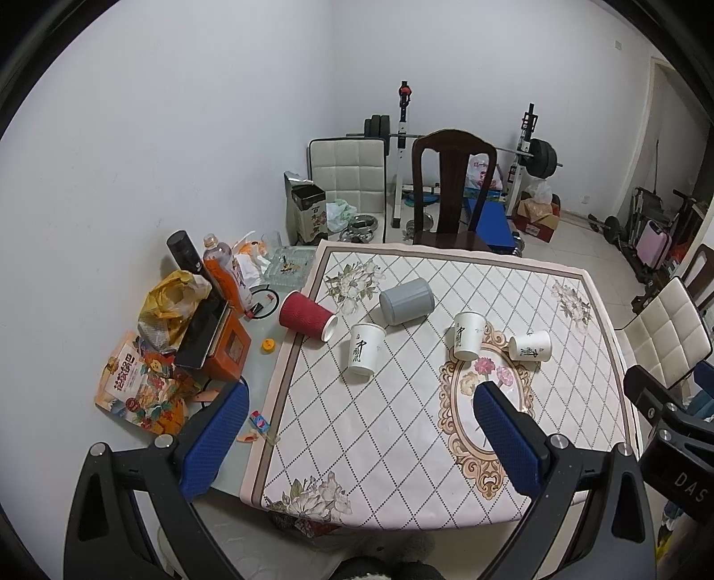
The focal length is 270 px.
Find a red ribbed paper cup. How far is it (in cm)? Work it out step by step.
Location: (307, 316)
Opposite edges: (300, 334), (315, 301)
Size in pixels = √((315 − 300)² + (334 − 301)²) = 36 px
Physical size ≈ 7.7 cm
Depth = focal length × physical size ÷ size in pixels = 270 × 7.7 ÷ 36 = 57.8 cm
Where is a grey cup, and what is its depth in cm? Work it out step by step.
Location: (406, 300)
Opposite edges: (401, 283), (413, 320)
Size in pixels = √((413 − 401)² + (320 − 283)²) = 39 px
Physical size ≈ 8.4 cm
Depth = focal length × physical size ÷ size in pixels = 270 × 8.4 ÷ 39 = 58.2 cm
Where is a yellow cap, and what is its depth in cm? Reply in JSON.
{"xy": [268, 346], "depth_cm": 59.8}
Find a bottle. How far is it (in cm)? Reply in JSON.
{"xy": [223, 272], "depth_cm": 55.3}
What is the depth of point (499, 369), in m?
0.535
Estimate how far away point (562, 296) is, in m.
0.653
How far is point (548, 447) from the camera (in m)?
0.065
